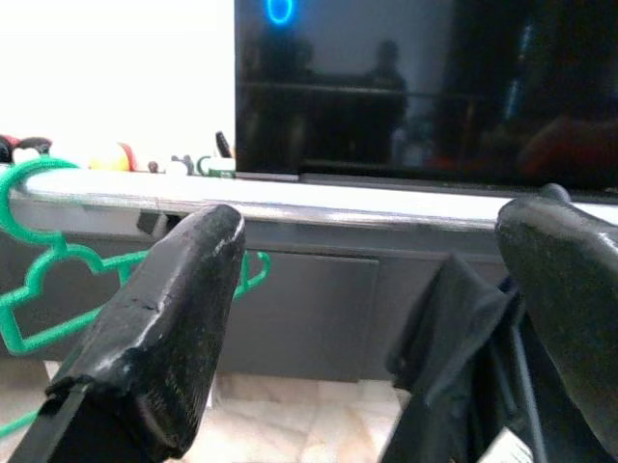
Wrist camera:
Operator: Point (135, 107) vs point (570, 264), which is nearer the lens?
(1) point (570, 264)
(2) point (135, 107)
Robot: 1
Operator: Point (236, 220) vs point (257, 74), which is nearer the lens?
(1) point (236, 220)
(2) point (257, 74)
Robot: 1
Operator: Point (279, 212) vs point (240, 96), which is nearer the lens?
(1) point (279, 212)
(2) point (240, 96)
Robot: 1
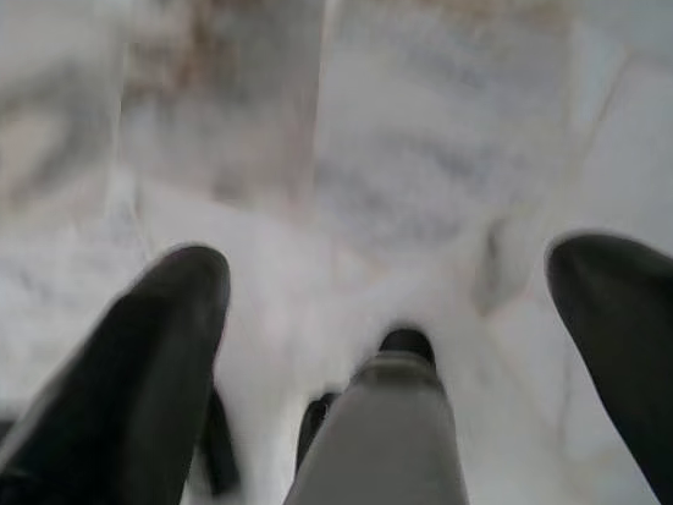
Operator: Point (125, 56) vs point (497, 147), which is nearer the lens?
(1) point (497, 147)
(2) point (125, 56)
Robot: 1
